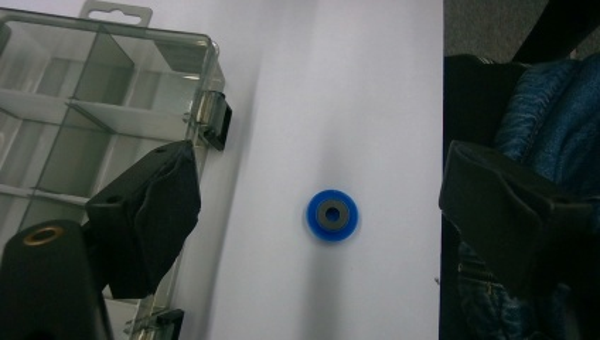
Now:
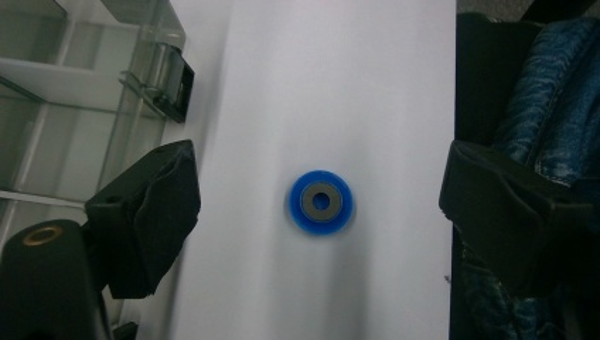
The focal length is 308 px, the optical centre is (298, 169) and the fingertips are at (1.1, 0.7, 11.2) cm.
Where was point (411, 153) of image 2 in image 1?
[406, 176]
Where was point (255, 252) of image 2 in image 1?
[278, 256]
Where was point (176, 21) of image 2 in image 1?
[220, 72]
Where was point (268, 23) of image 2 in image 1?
[290, 71]
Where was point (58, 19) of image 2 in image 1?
[127, 68]
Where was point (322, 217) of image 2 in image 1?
[333, 227]
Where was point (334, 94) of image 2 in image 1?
[344, 127]
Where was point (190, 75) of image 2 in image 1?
[229, 113]
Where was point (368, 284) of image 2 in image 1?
[371, 283]
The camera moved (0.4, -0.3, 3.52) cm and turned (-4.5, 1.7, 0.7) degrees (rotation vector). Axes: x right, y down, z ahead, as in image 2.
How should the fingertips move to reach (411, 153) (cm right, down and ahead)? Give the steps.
Match in image 1: (406, 176)
Lens distortion: small
Without the rotation = (406, 176) rotated by (4.5, -1.7, -0.7) degrees = (396, 151)
Disparity in x = 396 - 411 = -15 px
Pixels from centre = 396 - 298 = 98 px
Depth = (focal length * move right - pixels from centre * move ahead) / disparity = (308 * 0.4 - 98 * 3.52) / (-15) = (123.2 - 344.96) / (-15) = -221.76 / (-15) = 14.8 cm
Right of the camera = (x - centre x) * depth / focal length = (411 - 298) * 14.8 / 308 = 5.4 cm
Down from the camera = (y - centre y) * depth / focal length = (153 - 169) * 14.8 / 308 = -0.8 cm
Offset = (right, down, depth) - fingertips = (5.4, -0.8, 14.8) - (1.1, 0.7, 11.2) = (4.3, -1.5, 3.6) cm
Between the fingers? no
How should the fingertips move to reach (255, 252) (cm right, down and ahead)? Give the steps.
Match in image 1: (278, 256)
Lens distortion: small
Without the rotation = (278, 256) rotated by (4.5, -1.7, -0.7) degrees = (270, 231)
Disparity in y = 231 - 252 = -21 px
Pixels from centre = 231 - 169 = 62 px
Depth = (focal length * move down - pixels from centre * move ahead) / disparity = (308 * (-0.3) - 62 * 3.52) / (-21) = (-92.4 - 218.24) / (-21) = -310.64 / (-21) = 14.8 cm
Right of the camera = (x - centre x) * depth / focal length = (255 - 298) * 14.8 / 308 = -2.1 cm
Down from the camera = (y - centre y) * depth / focal length = (252 - 169) * 14.8 / 308 = 4.0 cm
Offset = (right, down, depth) - fingertips = (-2.1, 4.0, 14.8) - (1.1, 0.7, 11.2) = (-3.2, 3.3, 3.6) cm
Between the fingers? no
